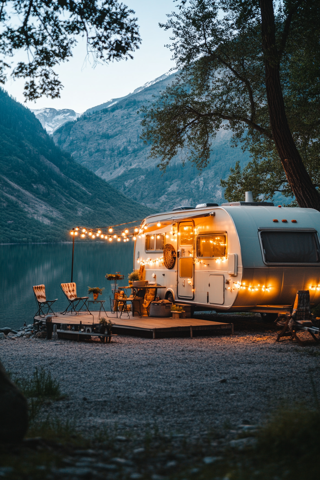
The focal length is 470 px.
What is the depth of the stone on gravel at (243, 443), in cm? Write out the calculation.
Edge pixels: (230, 445), (256, 441)
True span: about 19.5 cm
Span in pixels = sqrt((256 - 230)^2 + (445 - 441)^2) = 26 px
Distance from the camera = focal length * true span / span in pixels = 470 * 19.5 / 26 = 352.5 cm
